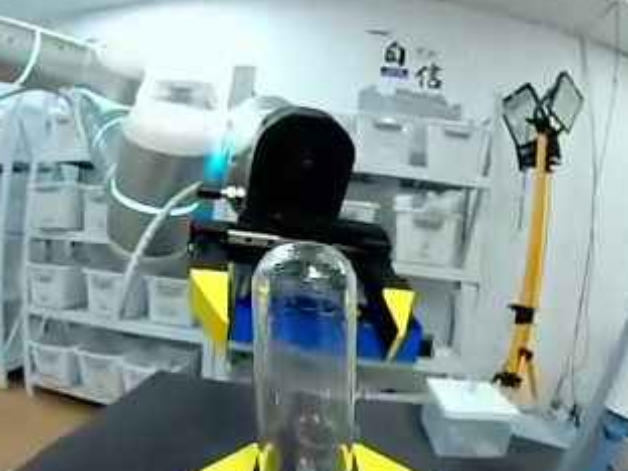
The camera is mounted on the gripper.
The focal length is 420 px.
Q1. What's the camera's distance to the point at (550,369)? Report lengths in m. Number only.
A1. 2.143

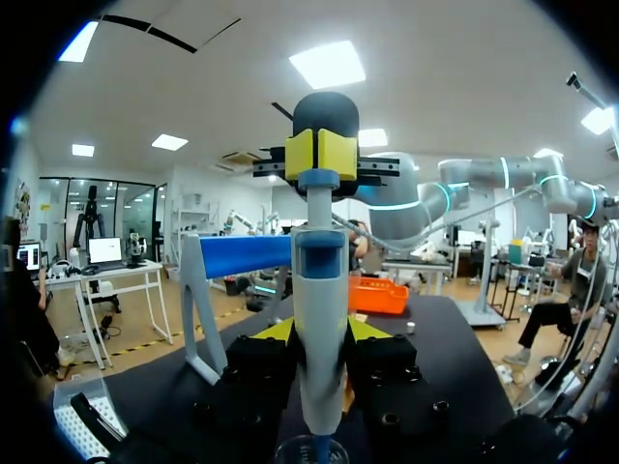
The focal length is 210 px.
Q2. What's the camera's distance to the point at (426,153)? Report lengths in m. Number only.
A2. 3.364

